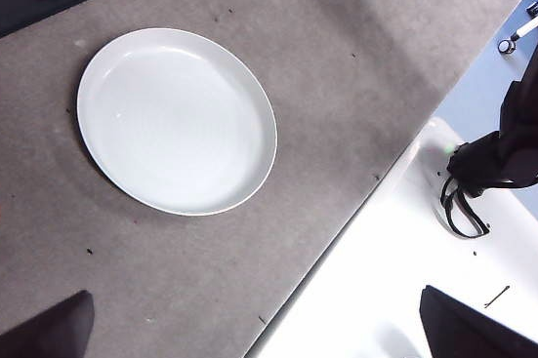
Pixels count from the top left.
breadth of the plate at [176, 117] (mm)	188
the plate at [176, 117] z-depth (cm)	42.0
